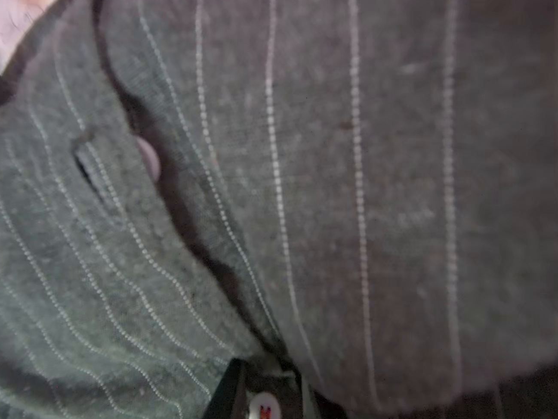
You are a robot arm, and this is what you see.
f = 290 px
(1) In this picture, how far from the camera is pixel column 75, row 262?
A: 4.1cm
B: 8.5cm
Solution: B
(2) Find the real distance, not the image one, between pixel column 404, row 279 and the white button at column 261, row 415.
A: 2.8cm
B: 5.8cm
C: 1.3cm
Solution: B
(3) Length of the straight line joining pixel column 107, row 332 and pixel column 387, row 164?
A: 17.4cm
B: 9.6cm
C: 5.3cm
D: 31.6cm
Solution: B
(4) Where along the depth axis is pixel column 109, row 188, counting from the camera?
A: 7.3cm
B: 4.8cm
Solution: A
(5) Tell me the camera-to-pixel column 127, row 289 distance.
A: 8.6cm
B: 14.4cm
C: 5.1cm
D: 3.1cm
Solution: A
